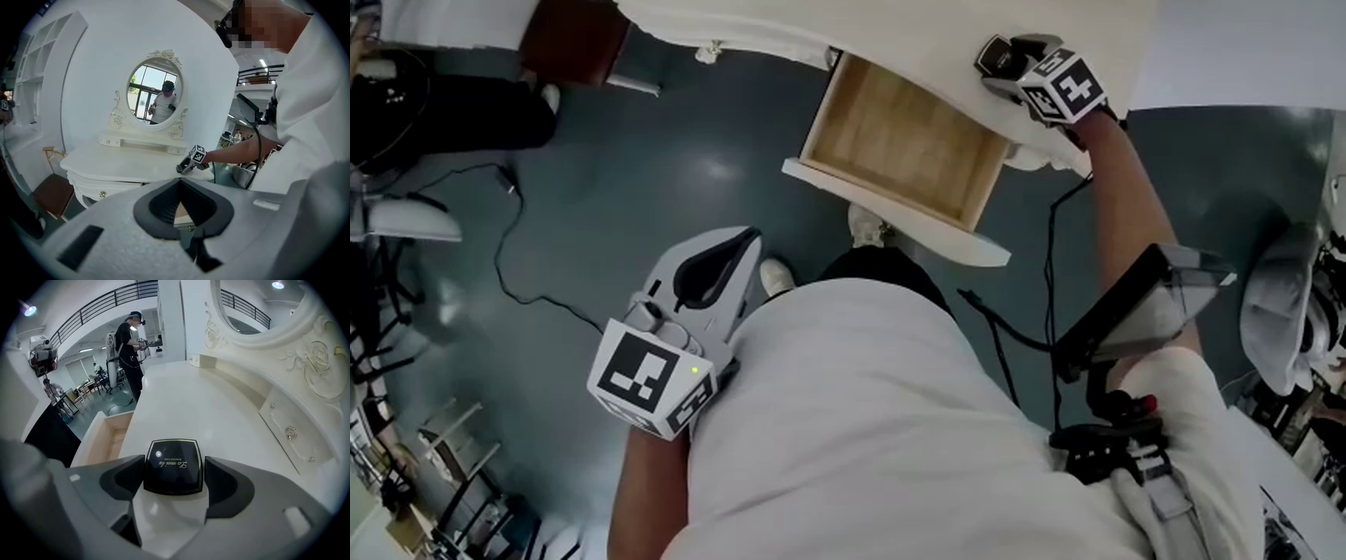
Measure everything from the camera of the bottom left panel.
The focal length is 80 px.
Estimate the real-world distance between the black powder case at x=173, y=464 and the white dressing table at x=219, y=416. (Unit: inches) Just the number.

4.7

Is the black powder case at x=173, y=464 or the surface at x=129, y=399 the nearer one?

black powder case at x=173, y=464

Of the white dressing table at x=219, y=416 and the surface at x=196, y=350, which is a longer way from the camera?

surface at x=196, y=350

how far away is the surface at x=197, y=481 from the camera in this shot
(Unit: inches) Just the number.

3.3

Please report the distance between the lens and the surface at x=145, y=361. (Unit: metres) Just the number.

0.902

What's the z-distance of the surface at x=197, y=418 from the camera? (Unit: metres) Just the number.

0.152

